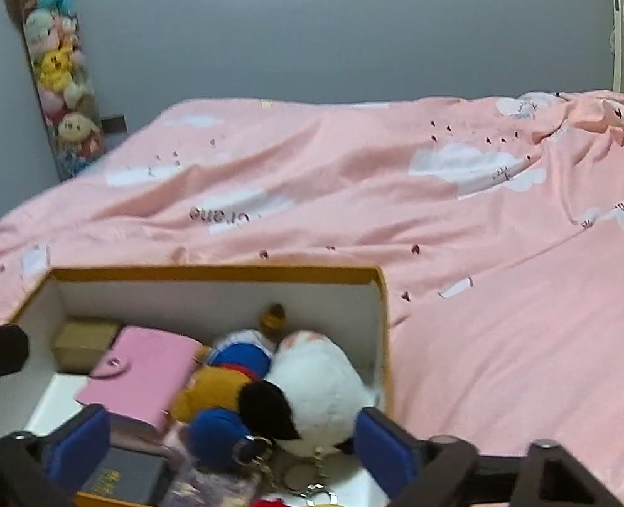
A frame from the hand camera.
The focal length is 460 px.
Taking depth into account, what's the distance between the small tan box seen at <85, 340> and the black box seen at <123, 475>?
Somewhere around 14cm.
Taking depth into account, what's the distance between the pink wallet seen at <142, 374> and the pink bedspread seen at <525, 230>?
Somewhere around 51cm.
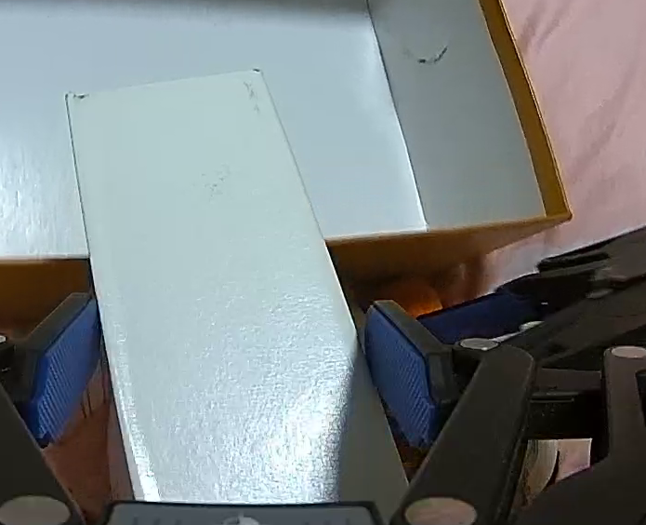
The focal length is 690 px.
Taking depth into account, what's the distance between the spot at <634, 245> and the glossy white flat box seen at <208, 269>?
Somewhere around 16cm.
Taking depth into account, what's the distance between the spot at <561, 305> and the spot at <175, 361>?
Somewhere around 16cm.
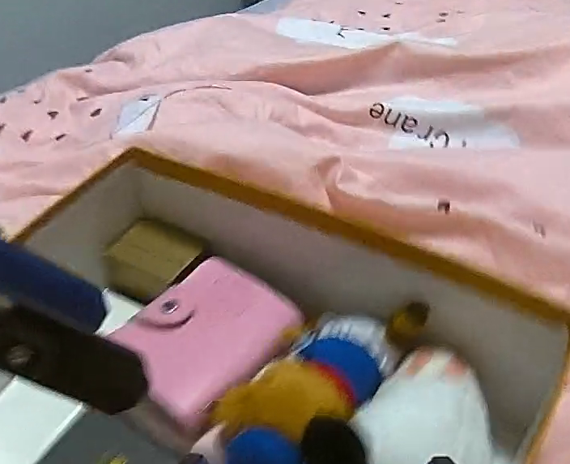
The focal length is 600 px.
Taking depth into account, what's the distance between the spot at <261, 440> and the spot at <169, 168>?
Somewhere around 19cm.
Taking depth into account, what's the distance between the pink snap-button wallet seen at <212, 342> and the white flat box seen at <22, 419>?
Somewhere around 13cm.
